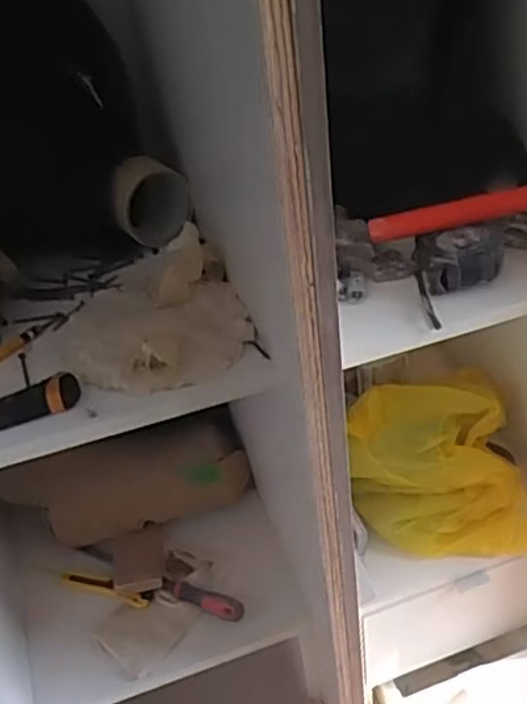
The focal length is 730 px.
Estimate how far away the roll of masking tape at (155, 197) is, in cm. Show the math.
Edge pixels: (151, 158), (152, 250)
Physical span ≈ 10.5 cm
Span in the image = √((152 - 151)² + (250 - 158)²) = 92 px
Distance = focal length · physical span / span in the image = 730 · 10.5 / 92 = 83.3 cm
